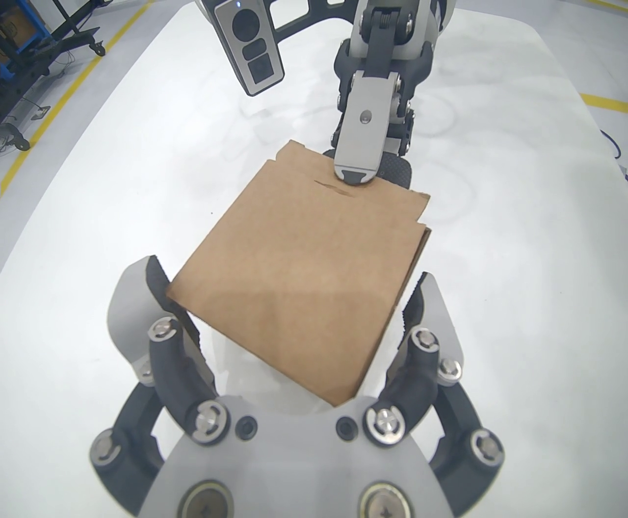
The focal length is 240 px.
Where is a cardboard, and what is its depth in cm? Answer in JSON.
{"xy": [301, 272], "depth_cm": 9.6}
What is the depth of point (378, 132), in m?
0.10
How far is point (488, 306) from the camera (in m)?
0.16
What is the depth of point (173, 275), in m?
0.18
